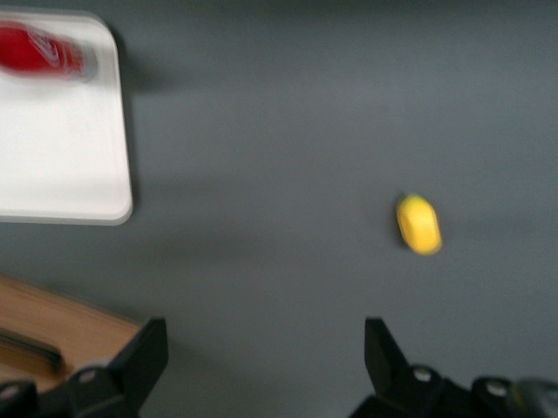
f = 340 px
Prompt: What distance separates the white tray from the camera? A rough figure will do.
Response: approx. 457 mm

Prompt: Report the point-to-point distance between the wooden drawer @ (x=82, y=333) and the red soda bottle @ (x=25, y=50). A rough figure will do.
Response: approx. 381 mm

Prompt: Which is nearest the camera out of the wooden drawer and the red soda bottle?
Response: the red soda bottle

